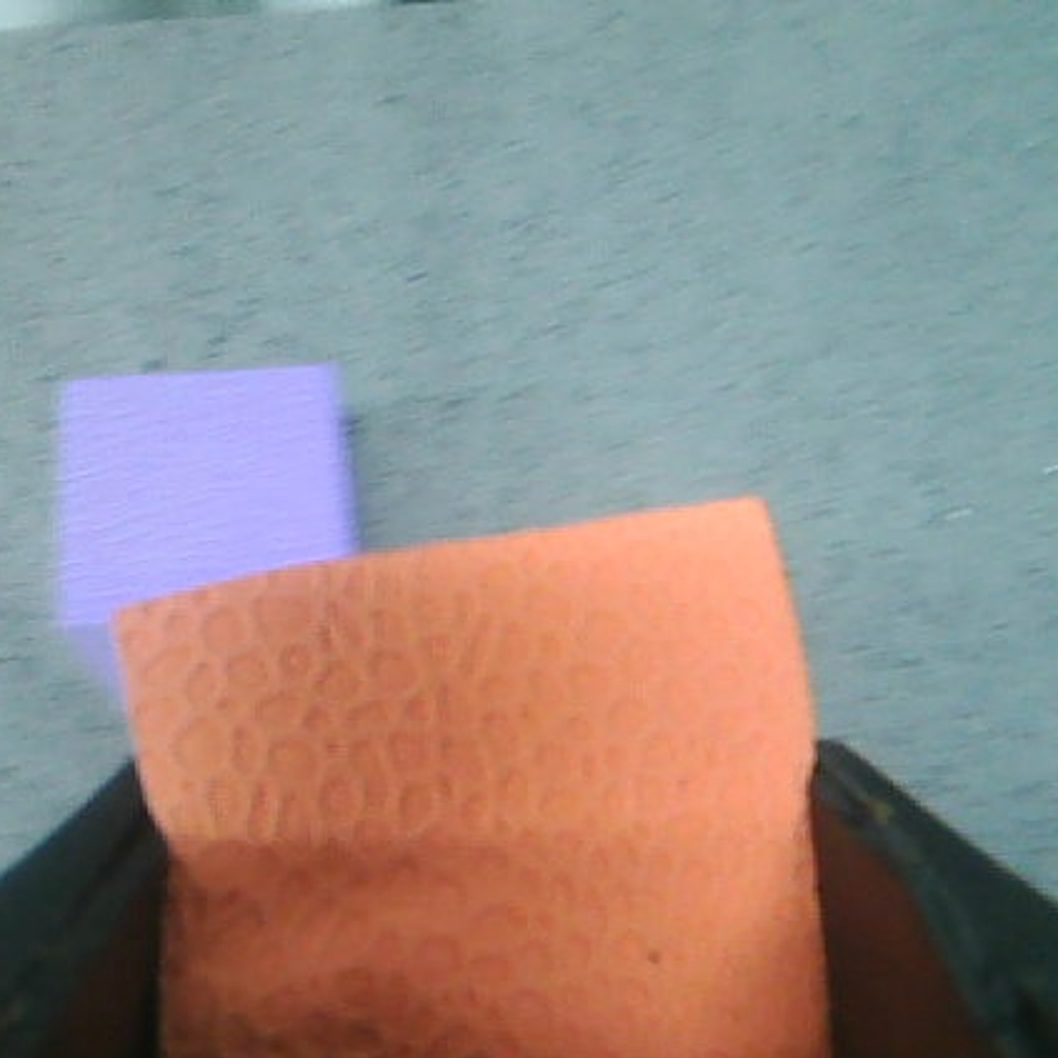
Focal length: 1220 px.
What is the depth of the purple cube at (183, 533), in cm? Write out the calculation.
True span ≈ 6.1 cm
Edges: (61, 541), (353, 524)
Span in pixels = √((353 − 61)² + (541 − 524)²) = 292 px
Depth = focal length × true span / span in pixels = 1220 × 6.1 / 292 = 25.5 cm
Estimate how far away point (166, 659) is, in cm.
10.0
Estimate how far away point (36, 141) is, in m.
0.38
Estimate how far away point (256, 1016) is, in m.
0.09
